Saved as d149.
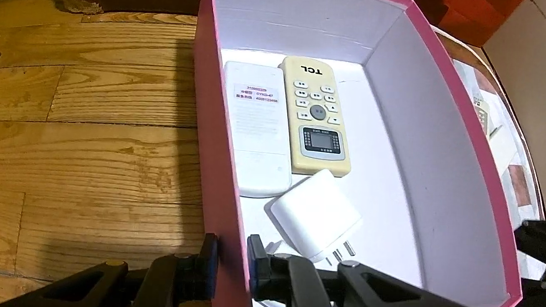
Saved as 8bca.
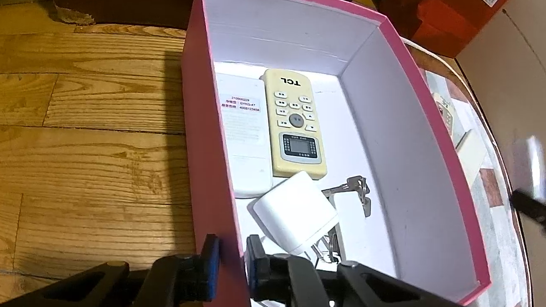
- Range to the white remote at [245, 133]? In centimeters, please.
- 27.3 cm
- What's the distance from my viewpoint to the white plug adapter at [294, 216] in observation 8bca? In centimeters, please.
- 23.8 cm
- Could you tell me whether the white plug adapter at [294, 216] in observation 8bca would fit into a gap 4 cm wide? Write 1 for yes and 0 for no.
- 0
